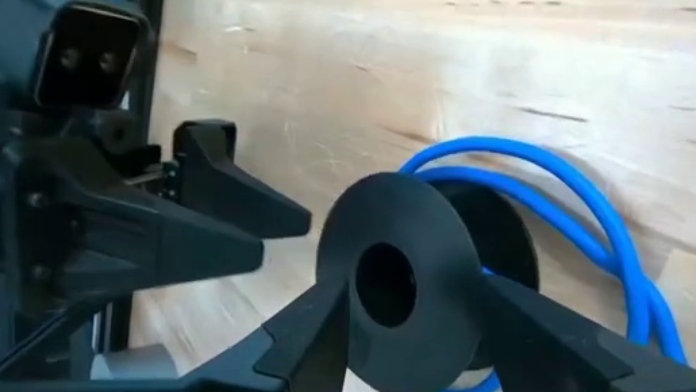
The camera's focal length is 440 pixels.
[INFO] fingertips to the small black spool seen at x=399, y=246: 2 centimeters
